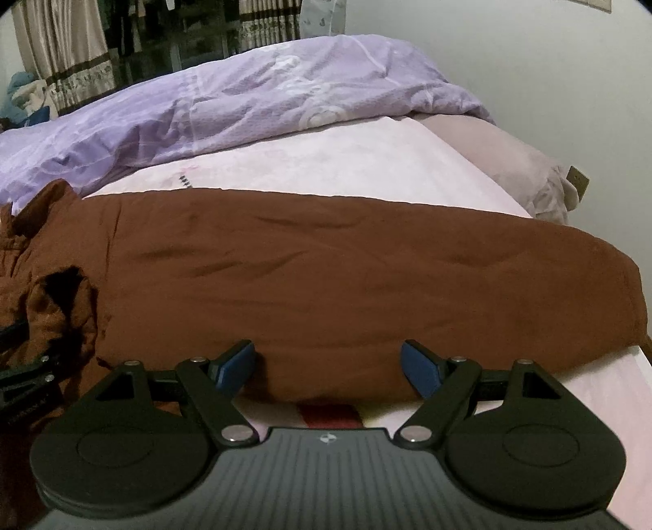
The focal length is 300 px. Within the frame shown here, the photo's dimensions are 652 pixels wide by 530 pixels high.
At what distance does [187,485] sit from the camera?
3.9cm

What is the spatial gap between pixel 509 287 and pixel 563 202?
0.361 meters

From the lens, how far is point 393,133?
370 mm

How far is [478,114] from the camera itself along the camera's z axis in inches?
18.36

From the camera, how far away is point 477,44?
2.609ft

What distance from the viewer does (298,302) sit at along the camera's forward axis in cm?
17.1

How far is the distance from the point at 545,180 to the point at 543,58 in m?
0.675

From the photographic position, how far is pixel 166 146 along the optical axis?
1.167 feet

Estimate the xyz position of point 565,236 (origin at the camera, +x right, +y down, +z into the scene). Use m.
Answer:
(0.190, -0.032, 0.194)

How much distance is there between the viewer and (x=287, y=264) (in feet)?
0.618

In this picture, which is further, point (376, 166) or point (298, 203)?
point (376, 166)

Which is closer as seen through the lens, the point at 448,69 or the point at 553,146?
the point at 553,146

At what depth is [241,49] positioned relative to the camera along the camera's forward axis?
181.7cm

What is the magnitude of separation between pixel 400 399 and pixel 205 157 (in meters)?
0.368

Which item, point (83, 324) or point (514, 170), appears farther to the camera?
point (514, 170)

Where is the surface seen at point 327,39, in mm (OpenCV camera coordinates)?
(-12, -545, 545)

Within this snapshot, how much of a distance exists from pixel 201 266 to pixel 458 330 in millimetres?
162

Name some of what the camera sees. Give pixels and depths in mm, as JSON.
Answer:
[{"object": "pillow", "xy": [514, 159], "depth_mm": 355}, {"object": "crumpled lilac duvet", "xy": [228, 98], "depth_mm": 378}, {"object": "white wall", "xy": [550, 61], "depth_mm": 566}, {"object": "pink bed sheet", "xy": [346, 163], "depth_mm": 314}, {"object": "large brown garment", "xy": [326, 277], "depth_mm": 183}]
